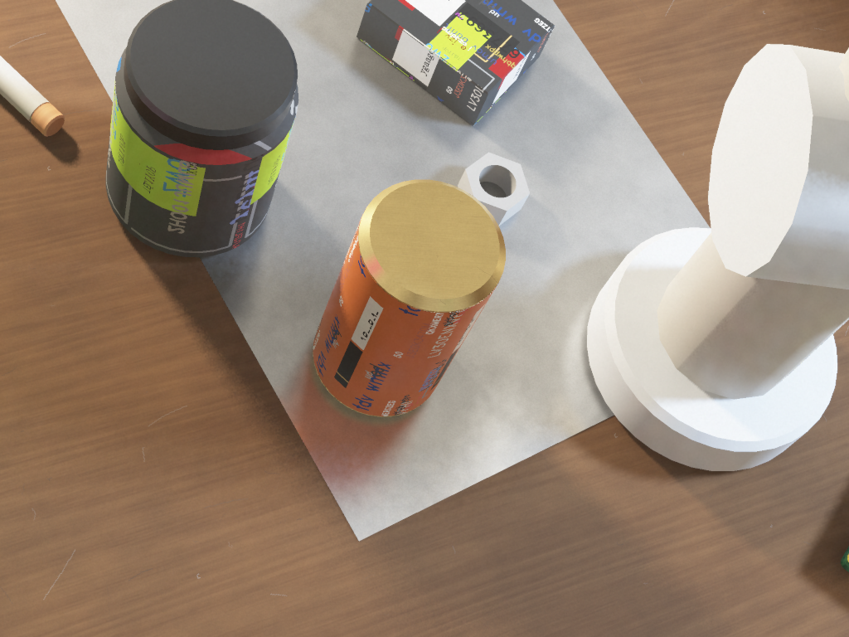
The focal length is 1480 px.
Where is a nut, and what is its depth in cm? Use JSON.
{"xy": [500, 177], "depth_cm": 80.3}
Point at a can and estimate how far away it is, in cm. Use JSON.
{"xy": [407, 296], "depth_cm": 62.4}
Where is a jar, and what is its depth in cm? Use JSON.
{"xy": [200, 125], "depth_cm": 64.8}
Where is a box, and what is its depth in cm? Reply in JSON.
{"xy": [458, 46], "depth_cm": 80.7}
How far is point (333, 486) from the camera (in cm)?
70.7
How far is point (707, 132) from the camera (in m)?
0.864
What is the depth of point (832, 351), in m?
0.770
